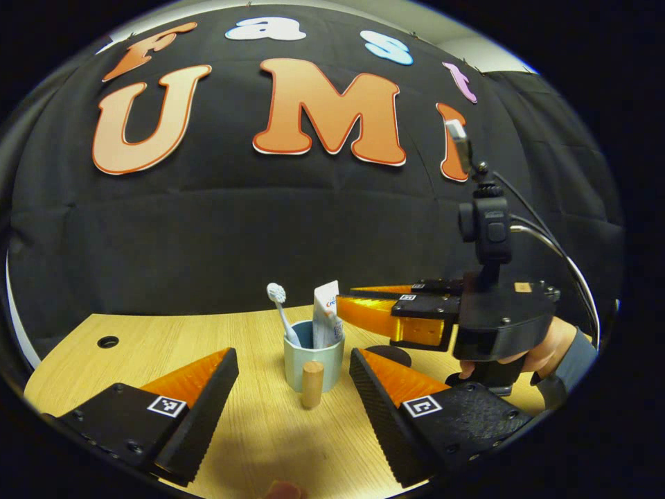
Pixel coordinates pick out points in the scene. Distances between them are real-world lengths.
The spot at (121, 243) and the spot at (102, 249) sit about 6.7cm from each other.
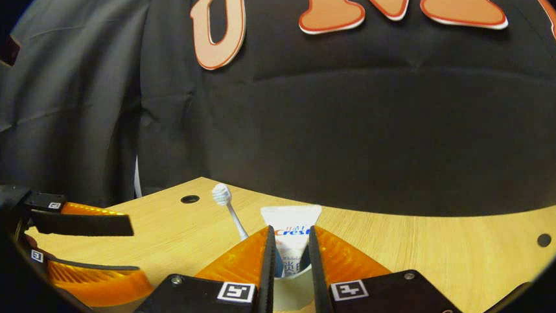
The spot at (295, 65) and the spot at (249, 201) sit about 35.9cm from each other.
